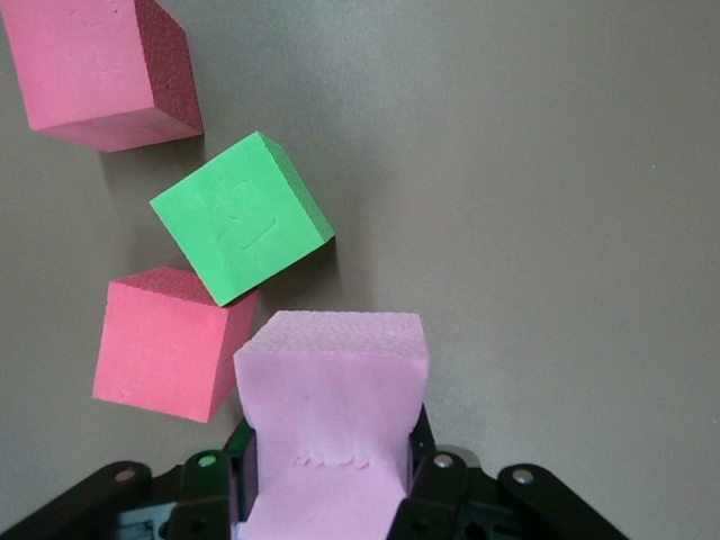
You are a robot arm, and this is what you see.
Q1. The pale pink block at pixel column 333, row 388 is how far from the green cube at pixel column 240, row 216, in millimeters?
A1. 106mm.

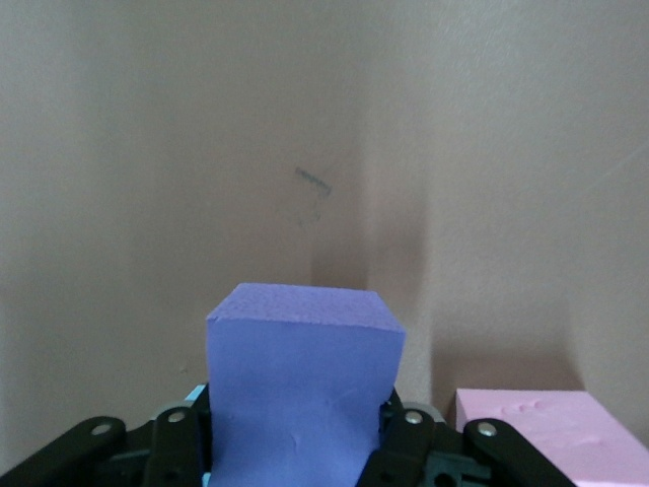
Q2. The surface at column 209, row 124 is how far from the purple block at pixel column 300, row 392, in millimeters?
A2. 135mm.

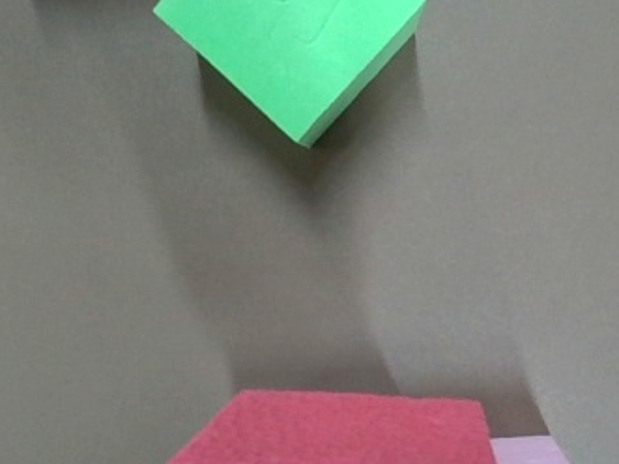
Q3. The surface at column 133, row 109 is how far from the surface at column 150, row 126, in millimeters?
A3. 9mm.

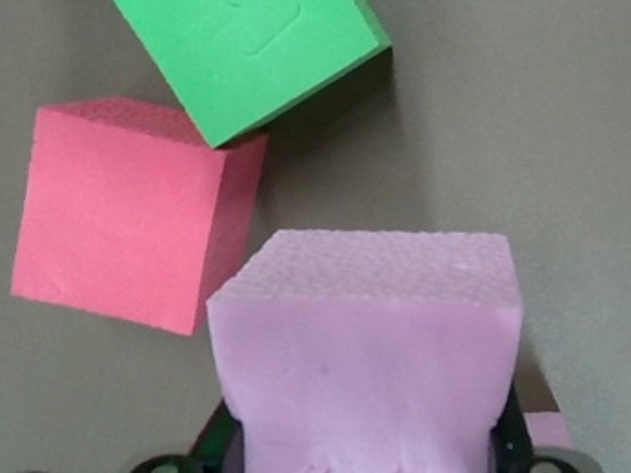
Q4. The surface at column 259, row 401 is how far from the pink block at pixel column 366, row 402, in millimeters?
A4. 21mm.

